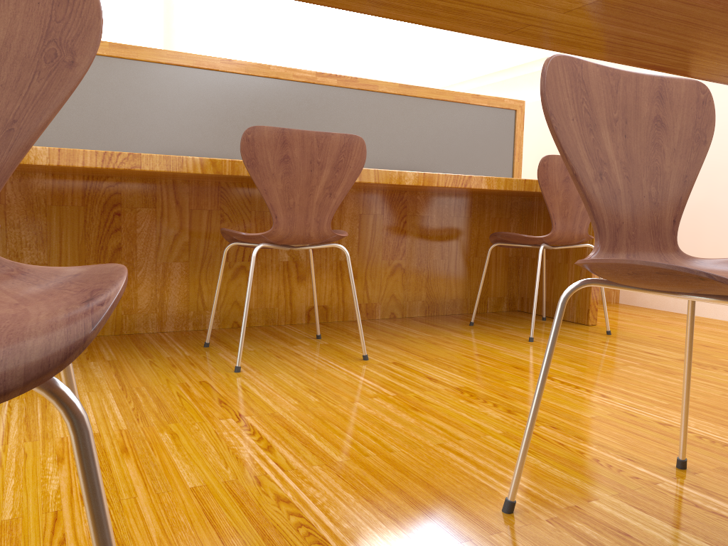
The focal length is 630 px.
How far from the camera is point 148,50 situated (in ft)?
7.35

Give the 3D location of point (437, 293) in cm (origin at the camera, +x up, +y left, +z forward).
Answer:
(-10, -34, 287)

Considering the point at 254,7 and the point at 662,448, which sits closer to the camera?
the point at 662,448

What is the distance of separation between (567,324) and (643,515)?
183 cm

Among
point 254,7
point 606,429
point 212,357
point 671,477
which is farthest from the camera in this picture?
point 254,7

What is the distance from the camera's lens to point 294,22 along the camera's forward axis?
7.97m

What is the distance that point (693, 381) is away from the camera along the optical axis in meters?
1.80

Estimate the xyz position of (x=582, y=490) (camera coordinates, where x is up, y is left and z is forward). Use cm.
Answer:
(-36, -36, 105)

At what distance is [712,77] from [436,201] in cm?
235

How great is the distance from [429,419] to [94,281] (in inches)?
40.2

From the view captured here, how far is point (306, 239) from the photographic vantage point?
1.88 m

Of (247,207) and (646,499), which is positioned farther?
(247,207)

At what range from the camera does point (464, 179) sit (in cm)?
233

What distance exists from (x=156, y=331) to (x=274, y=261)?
52 cm

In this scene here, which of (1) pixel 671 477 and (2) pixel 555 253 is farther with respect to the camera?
(2) pixel 555 253

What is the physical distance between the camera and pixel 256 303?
97.4 inches

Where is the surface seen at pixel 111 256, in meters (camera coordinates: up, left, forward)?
(0.06, 0.89, 2.21)

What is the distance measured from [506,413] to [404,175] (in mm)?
1025

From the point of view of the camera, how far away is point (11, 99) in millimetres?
589

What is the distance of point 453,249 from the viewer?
114 inches

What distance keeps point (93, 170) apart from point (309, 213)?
0.64 metres

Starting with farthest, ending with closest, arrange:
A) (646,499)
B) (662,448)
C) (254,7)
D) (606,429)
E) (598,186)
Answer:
(254,7), (606,429), (662,448), (646,499), (598,186)

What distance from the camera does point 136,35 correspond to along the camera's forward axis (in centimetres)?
893
